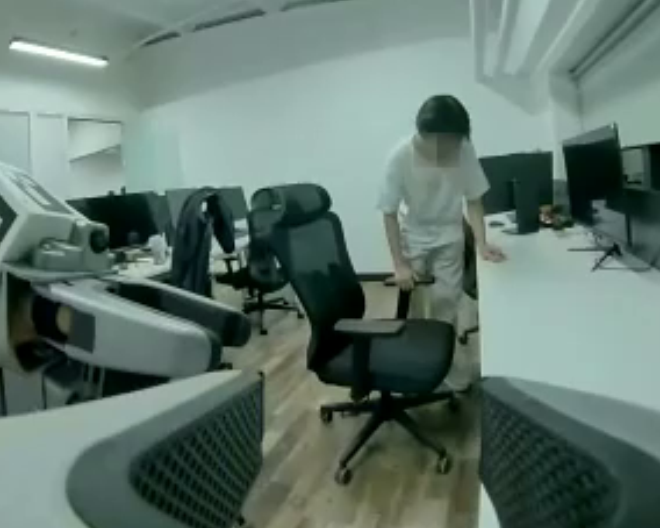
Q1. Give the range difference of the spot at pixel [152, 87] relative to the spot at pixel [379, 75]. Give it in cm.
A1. ~109 centimetres

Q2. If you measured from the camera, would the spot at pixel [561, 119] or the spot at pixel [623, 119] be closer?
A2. The spot at pixel [623, 119]

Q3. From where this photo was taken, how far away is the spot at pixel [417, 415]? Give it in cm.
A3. ~166 centimetres

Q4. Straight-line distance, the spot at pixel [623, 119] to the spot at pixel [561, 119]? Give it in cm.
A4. ~74 centimetres

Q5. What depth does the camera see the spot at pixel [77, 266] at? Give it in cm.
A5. ~21 centimetres

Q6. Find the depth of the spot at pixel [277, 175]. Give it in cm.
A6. ~396 centimetres

